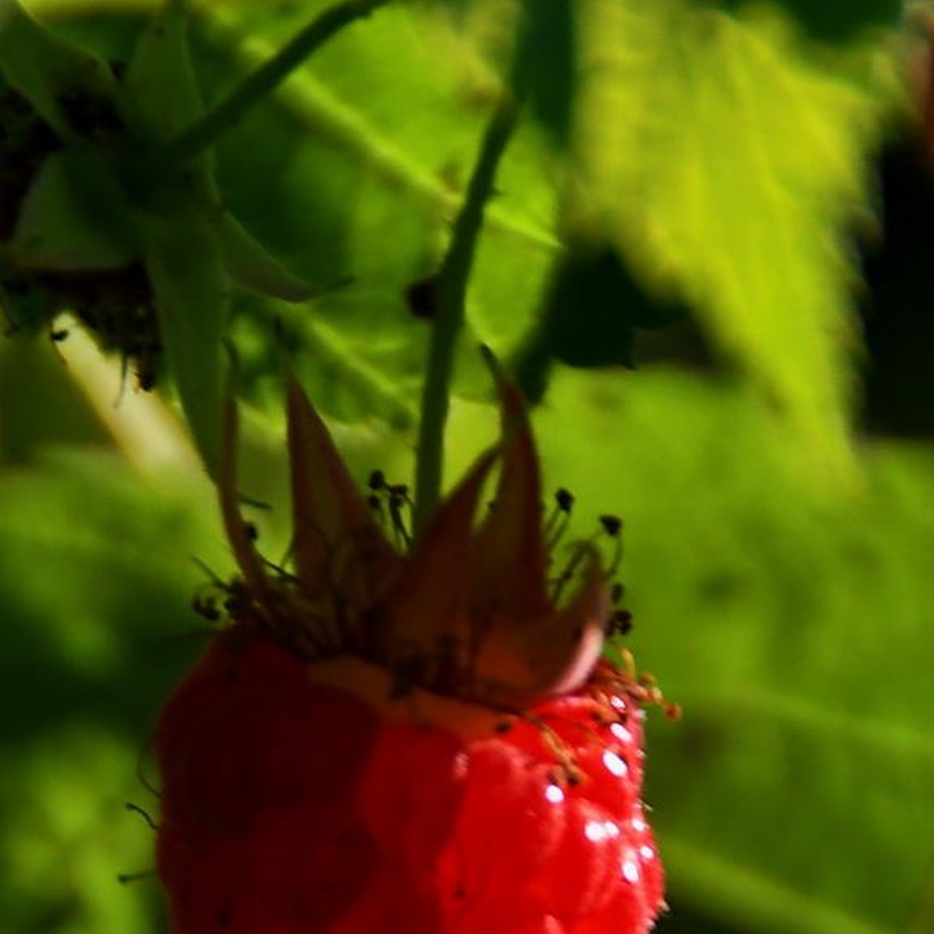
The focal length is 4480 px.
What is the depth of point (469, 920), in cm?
17.5
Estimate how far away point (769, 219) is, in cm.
14.5
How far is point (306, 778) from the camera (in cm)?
17.3
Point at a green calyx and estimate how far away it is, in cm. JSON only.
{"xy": [137, 191], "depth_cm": 16.5}
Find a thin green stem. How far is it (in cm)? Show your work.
Location: (458, 289)
Opposite edges: (420, 526), (518, 40)
Size in pixels = sqrt((518 - 420)**2 + (526 - 40)**2) = 496 px
Actual size ~ 1.8 cm
Distance from the camera = focal length * actual size / size in pixels = 4480 * 1.8 / 496 = 16.3 cm
